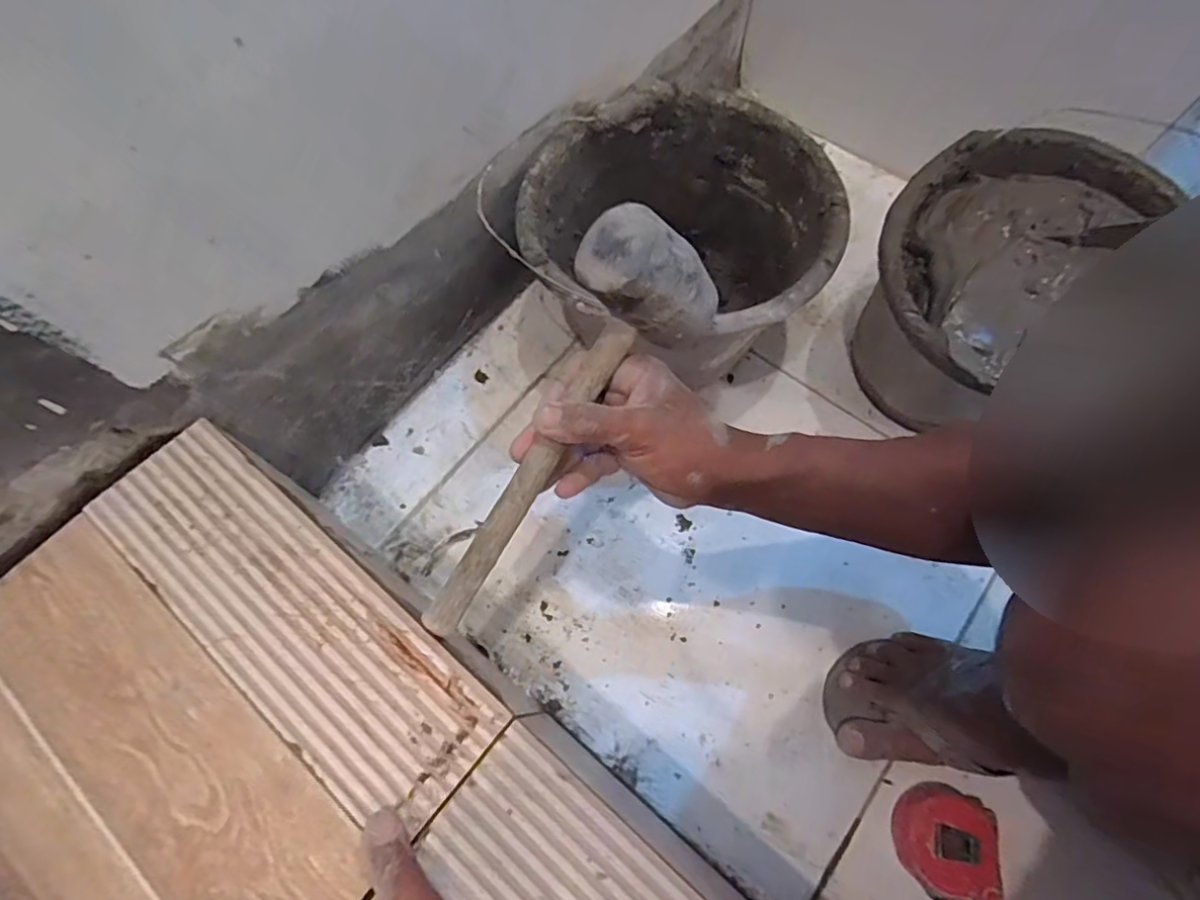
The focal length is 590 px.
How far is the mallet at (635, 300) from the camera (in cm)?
37.2
